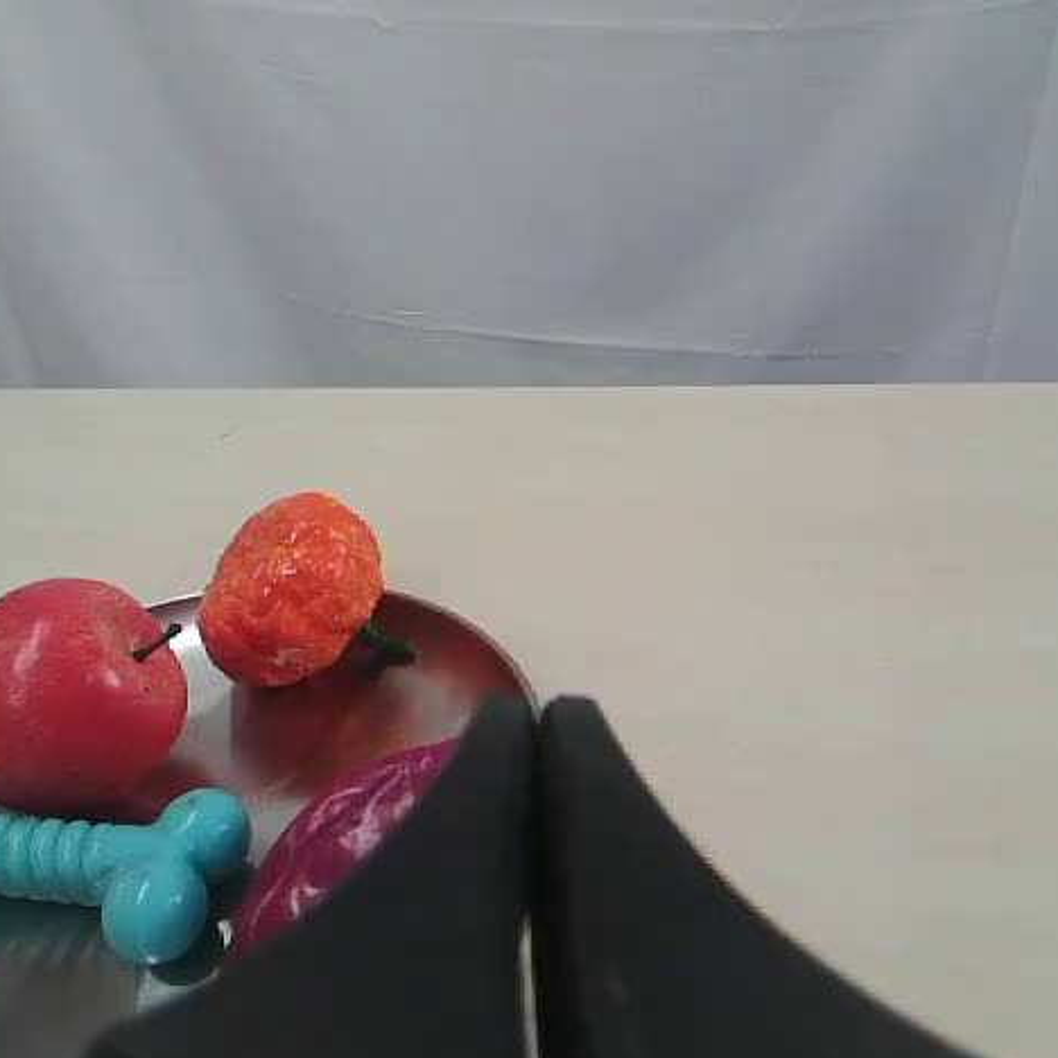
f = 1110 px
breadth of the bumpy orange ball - 6 cm
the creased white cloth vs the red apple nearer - the red apple
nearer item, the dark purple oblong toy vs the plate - the dark purple oblong toy
